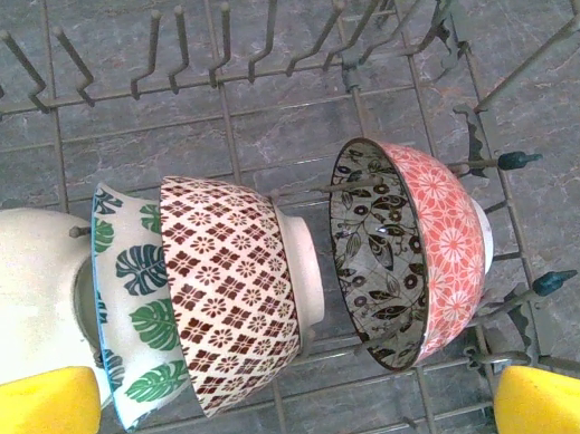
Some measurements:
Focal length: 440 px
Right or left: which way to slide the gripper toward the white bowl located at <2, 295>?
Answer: Should be left.
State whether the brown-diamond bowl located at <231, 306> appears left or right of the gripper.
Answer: Left.
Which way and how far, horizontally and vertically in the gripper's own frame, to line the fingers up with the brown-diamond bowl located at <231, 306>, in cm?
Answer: The gripper should go 2.5 cm to the left and 2.8 cm down.
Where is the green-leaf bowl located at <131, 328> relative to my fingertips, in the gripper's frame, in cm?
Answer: The TCP reaches the green-leaf bowl located at <131, 328> after a tool-frame translation of 6.5 cm to the left, 3.9 cm down and 6.7 cm forward.
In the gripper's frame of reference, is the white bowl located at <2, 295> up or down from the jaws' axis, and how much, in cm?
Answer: The TCP, moving up or down in the end effector's frame to center on the white bowl located at <2, 295>, needs to go 2.8 cm down.
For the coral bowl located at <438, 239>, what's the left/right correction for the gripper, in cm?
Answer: Should be 5.5 cm to the right.
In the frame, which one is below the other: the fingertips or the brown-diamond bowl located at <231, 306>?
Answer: The fingertips appear below the brown-diamond bowl located at <231, 306> in the frame.
